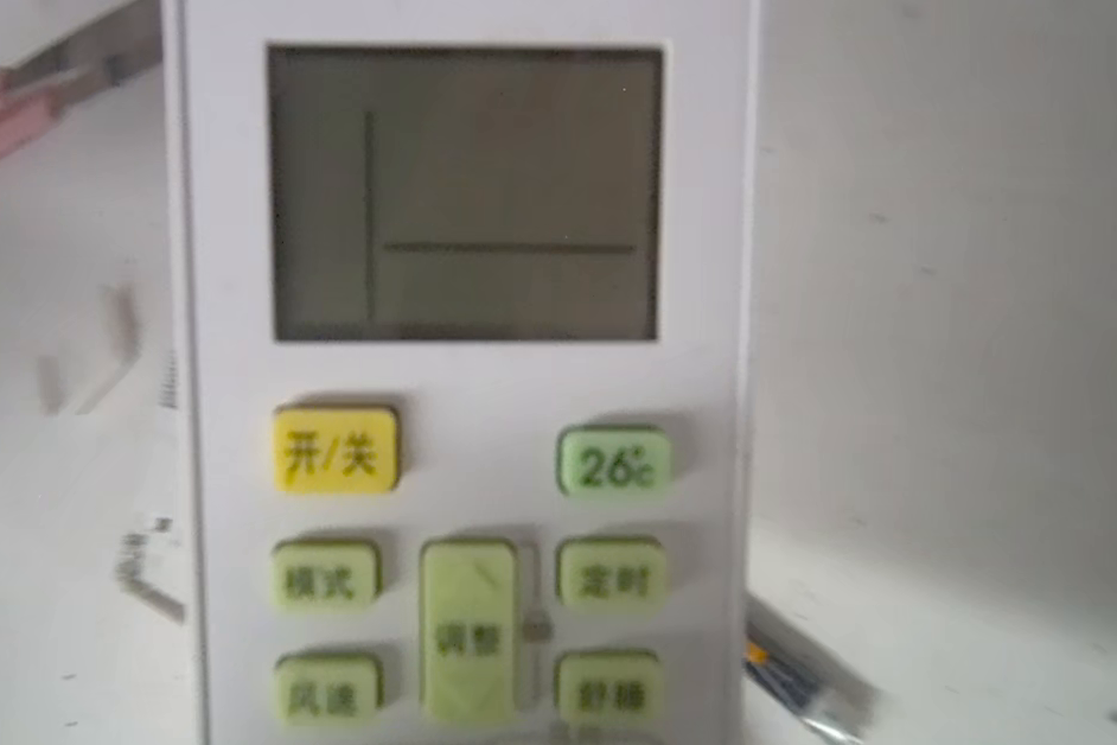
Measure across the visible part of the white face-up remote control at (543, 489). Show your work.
Actual size ≈ 5.1 cm
Edge pixels: (191, 489), (745, 489)
Size in pixels = 745 − 191 = 554 px
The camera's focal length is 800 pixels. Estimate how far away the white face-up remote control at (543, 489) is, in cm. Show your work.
Distance from the camera = focal length × actual size / size in pixels = 800 × 5.1 / 554 = 7.4 cm
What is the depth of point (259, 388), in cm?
7.3
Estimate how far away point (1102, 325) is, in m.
0.16
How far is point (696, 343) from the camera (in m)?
0.07
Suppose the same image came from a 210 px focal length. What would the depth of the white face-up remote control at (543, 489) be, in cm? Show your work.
Distance from the camera = focal length × actual size / size in pixels = 210 × 5.1 / 554 = 1.9 cm
